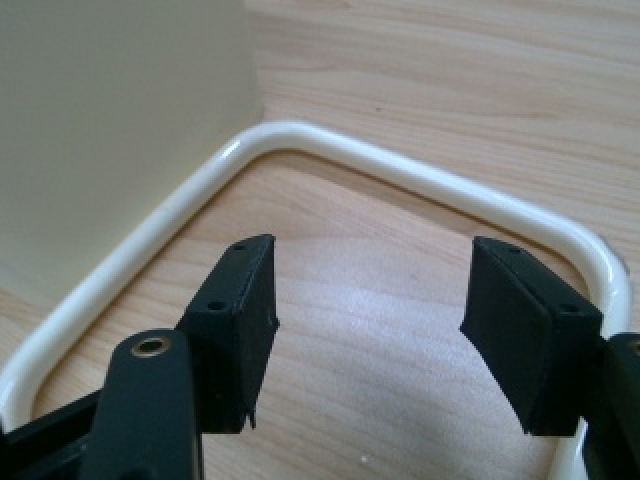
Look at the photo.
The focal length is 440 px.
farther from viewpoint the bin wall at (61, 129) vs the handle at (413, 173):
the handle
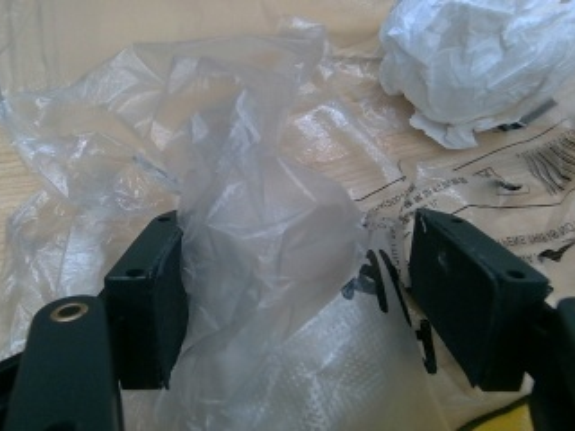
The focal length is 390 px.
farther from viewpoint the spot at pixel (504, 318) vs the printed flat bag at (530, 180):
the printed flat bag at (530, 180)
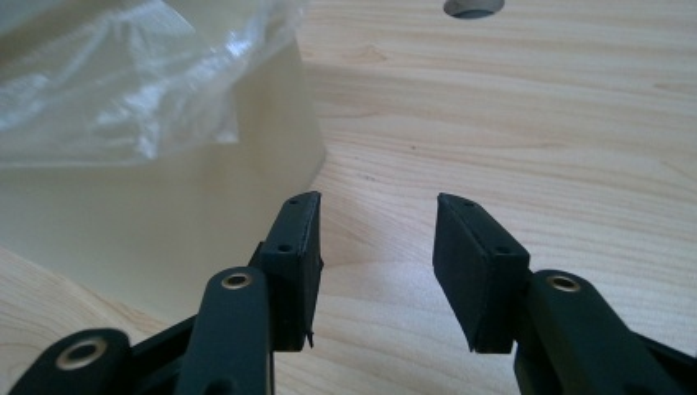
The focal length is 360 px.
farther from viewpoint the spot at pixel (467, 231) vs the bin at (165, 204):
the bin at (165, 204)
